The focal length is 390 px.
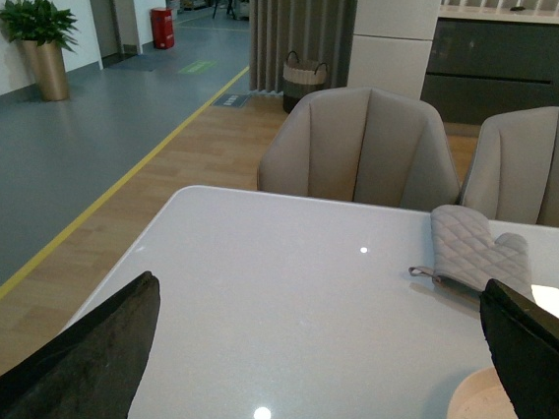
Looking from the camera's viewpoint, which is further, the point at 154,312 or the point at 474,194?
the point at 474,194

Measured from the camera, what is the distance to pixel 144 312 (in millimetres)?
90

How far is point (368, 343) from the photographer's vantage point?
50.5cm

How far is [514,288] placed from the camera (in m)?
0.561

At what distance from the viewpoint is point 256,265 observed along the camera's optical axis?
0.643m

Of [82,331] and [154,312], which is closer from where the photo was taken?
[82,331]

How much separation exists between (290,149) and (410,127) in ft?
0.868

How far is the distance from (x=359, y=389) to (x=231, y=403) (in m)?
0.145

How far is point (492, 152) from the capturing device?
2.768 ft

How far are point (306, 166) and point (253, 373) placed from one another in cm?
54.6

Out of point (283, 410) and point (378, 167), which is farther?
point (378, 167)

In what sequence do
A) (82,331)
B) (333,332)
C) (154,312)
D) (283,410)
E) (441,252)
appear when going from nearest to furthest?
(82,331), (154,312), (283,410), (333,332), (441,252)

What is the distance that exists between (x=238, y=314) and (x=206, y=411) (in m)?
0.146

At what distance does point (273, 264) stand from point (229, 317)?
13.2cm

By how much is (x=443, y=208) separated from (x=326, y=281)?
305 millimetres

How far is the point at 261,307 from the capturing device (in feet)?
1.838

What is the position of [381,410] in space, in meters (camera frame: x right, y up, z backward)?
(0.111, -0.219, -0.425)

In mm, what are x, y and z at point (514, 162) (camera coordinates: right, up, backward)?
(515, 103, -851)

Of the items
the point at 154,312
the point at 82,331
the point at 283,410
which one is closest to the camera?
the point at 82,331

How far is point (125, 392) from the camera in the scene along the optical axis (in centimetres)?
8.4

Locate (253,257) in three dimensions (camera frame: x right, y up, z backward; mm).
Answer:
(-44, -80, -661)

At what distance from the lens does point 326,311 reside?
21.80 inches

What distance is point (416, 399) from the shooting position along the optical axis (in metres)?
0.437
